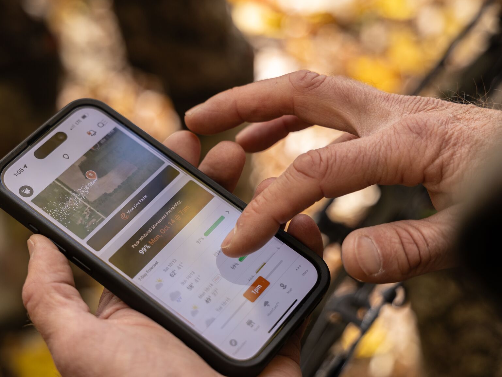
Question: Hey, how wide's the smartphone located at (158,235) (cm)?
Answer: 6

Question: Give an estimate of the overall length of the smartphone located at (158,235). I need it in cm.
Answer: 14

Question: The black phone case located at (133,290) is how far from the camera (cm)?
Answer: 22

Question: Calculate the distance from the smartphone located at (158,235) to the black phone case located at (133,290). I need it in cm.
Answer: 3

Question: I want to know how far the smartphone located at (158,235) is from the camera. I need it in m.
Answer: 0.23

